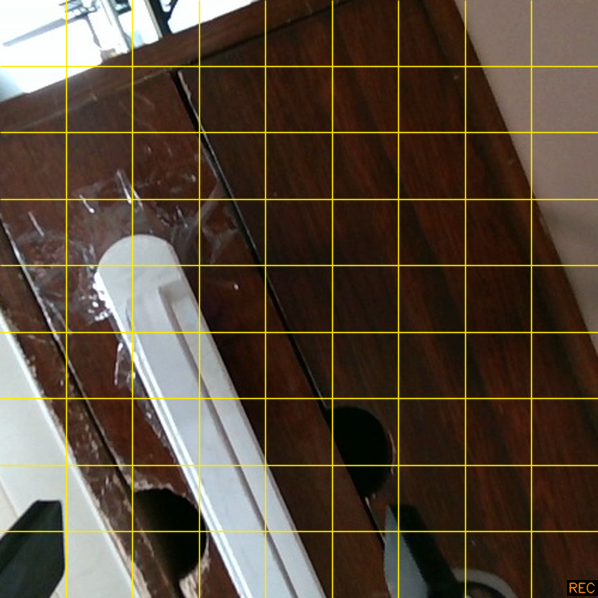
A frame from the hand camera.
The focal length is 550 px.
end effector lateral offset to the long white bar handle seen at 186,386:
1.2 centimeters left
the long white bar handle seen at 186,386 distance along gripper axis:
1.9 centimeters
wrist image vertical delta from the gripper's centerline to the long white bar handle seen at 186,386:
2.4 centimeters up
